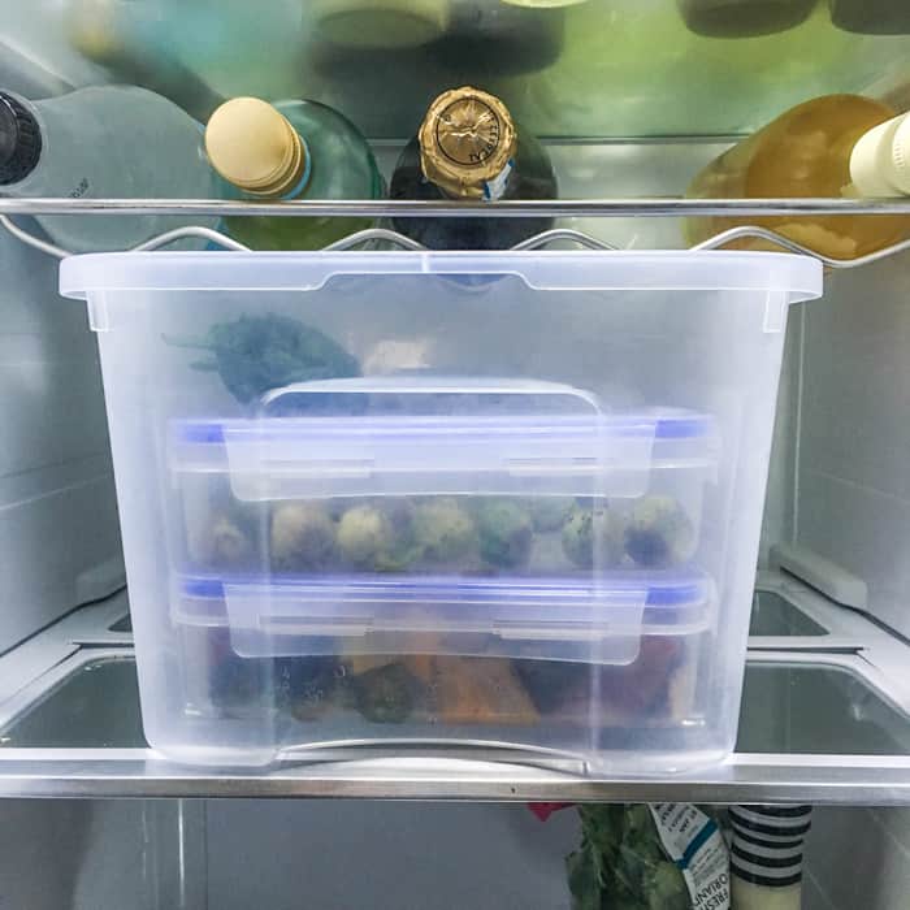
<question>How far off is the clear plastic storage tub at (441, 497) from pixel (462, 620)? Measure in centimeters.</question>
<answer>5.1</answer>
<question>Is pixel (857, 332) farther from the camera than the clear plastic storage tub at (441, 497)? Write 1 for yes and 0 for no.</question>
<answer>1</answer>
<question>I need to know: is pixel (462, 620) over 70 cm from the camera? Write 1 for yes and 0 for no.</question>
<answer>0</answer>
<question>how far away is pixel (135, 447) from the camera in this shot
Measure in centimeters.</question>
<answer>49.8</answer>
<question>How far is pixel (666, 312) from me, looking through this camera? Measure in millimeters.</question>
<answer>488</answer>
